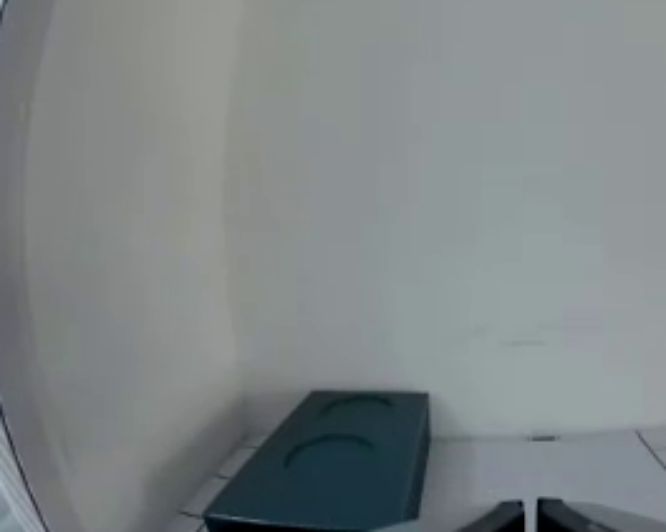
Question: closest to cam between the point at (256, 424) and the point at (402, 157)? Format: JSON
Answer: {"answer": "point at (402, 157)"}

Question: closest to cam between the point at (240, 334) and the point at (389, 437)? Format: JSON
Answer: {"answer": "point at (389, 437)"}

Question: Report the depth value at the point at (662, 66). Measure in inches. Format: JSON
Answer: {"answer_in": 12.9}

